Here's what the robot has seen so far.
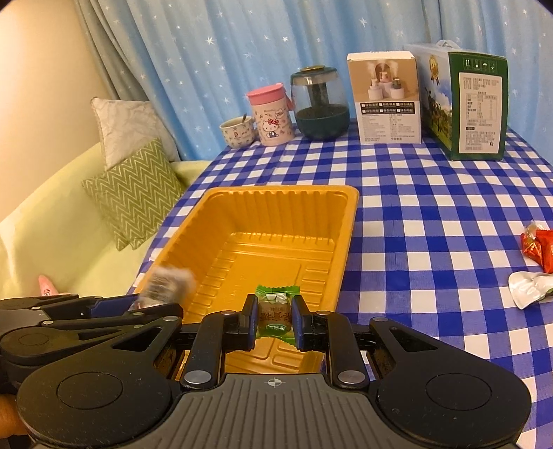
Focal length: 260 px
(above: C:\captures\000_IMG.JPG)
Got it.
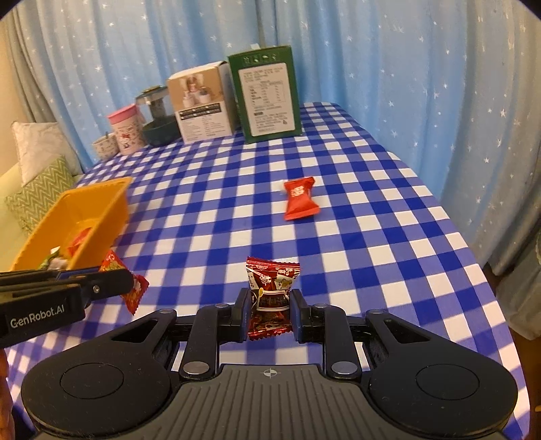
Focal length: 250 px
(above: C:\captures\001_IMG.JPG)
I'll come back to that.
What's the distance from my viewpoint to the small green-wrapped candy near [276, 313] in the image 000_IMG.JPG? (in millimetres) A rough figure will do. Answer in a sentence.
The camera's distance to the small green-wrapped candy near [276, 313] in the image 000_IMG.JPG comes out to 129 mm.
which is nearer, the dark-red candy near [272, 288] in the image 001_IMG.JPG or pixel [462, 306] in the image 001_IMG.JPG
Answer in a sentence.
When the dark-red candy near [272, 288] in the image 001_IMG.JPG and pixel [462, 306] in the image 001_IMG.JPG are compared by distance to the camera, the closer is the dark-red candy near [272, 288] in the image 001_IMG.JPG.
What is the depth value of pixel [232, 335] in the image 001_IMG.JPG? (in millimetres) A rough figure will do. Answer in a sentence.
The z-distance from the camera to pixel [232, 335] in the image 001_IMG.JPG is 88 mm.
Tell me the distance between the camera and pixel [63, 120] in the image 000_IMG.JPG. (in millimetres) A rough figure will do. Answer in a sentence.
The z-distance from the camera to pixel [63, 120] in the image 000_IMG.JPG is 984 mm.
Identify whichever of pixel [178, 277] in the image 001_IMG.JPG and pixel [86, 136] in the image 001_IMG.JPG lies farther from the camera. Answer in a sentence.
Looking at pixel [178, 277] in the image 001_IMG.JPG and pixel [86, 136] in the image 001_IMG.JPG, the one further back is pixel [86, 136] in the image 001_IMG.JPG.
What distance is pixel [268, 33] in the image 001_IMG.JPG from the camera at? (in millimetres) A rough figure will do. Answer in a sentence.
Pixel [268, 33] in the image 001_IMG.JPG has a depth from the camera of 612 mm.
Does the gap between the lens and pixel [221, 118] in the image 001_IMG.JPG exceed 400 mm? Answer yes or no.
yes
